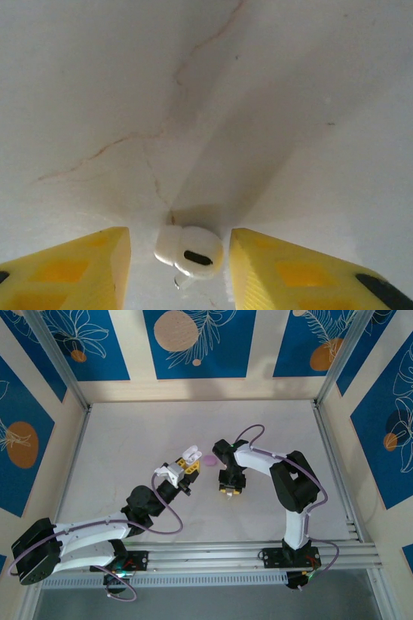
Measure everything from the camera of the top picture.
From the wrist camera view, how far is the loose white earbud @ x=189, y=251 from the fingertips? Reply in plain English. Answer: The distance separating the loose white earbud @ x=189, y=251 from the fingertips is 0.4 centimeters.
